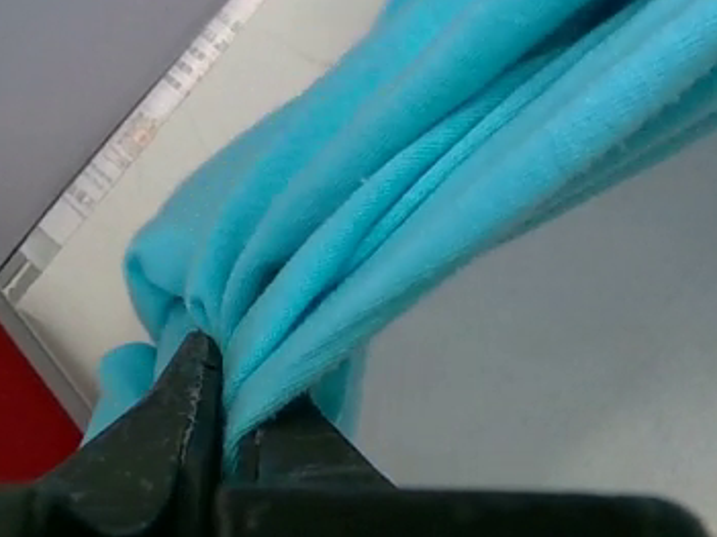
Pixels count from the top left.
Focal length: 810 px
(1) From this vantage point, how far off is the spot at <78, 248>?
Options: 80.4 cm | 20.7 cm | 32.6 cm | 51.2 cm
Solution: 51.2 cm
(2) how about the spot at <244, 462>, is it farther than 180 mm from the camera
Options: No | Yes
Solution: No
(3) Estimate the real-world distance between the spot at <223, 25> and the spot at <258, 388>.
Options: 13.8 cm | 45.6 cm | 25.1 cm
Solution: 45.6 cm
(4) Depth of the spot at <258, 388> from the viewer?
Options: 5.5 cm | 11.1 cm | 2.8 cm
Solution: 11.1 cm
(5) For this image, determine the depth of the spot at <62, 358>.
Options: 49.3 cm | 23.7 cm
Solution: 49.3 cm
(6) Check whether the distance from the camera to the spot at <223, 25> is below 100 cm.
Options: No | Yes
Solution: Yes
